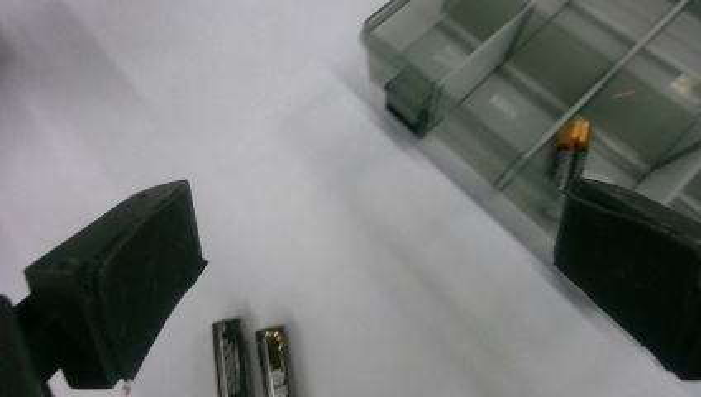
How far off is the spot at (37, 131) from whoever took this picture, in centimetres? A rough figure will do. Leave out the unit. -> 21
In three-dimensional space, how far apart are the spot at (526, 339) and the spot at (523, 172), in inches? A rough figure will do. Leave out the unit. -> 3
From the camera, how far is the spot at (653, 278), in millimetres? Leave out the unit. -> 64
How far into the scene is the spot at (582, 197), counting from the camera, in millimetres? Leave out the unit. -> 80
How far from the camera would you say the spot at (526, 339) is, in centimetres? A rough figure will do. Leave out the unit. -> 16
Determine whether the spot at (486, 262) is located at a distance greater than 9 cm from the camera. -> yes
